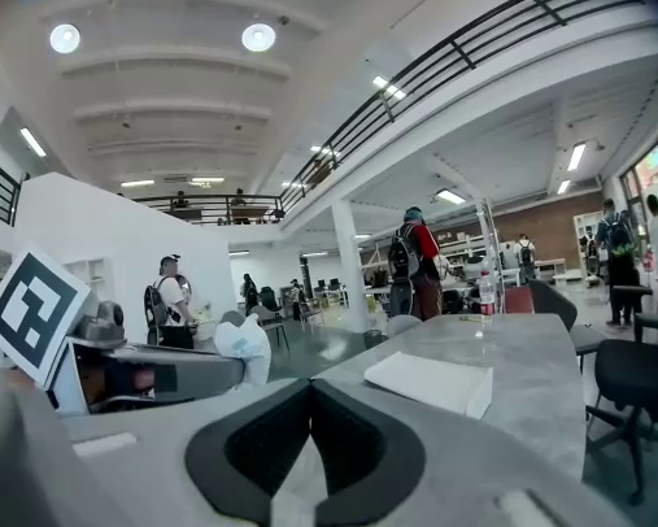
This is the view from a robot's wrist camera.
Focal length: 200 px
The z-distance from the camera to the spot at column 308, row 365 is 2.31 m.
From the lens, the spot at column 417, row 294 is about 1.92 m away.
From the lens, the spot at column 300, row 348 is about 3.04 m away.
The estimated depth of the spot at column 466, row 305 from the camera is 2.12 m.
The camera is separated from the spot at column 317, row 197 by 3.84 m.
